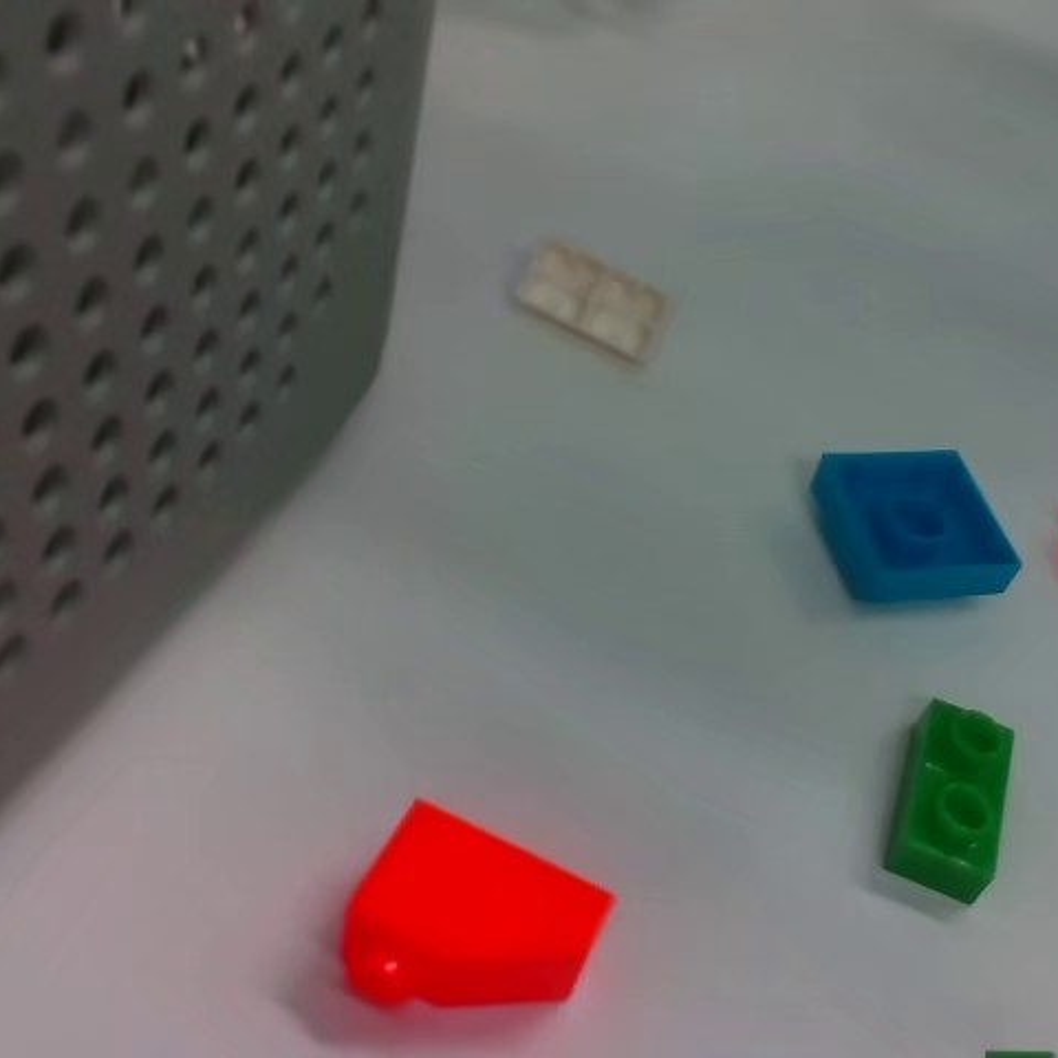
Looking through the camera, the blue plate at (x=913, y=523) is about 26.5 cm away.
The z-distance from the camera to the red wedge at (x=474, y=909) is 18.1 cm.
Measured end to end, the red wedge at (x=474, y=909) is approximately 3.3 cm.
By my estimate, the pale block at (x=589, y=300) is 29.1 cm from the camera.
The maximum extent of the pale block at (x=589, y=300) is roughly 3.3 cm.
